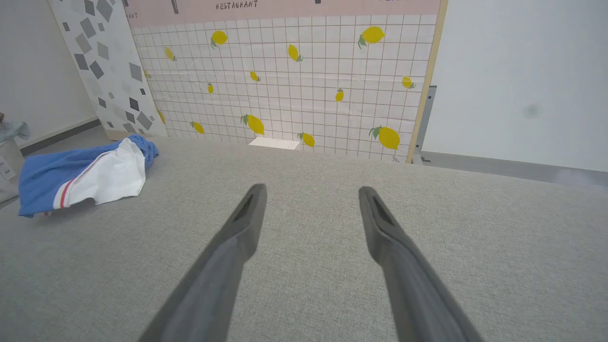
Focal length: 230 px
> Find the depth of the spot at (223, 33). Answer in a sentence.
In camera coordinates, the spot at (223, 33) has a depth of 909 mm.
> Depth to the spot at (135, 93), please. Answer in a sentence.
The distance from the camera to the spot at (135, 93) is 1213 mm.
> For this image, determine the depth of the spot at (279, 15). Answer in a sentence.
In this image, the depth of the spot at (279, 15) is roughly 818 mm.
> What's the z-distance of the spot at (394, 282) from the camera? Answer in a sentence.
The distance between the camera and the spot at (394, 282) comes out to 71 mm.
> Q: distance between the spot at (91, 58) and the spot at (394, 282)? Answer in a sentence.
The actual distance between the spot at (91, 58) and the spot at (394, 282) is close to 1707 mm.
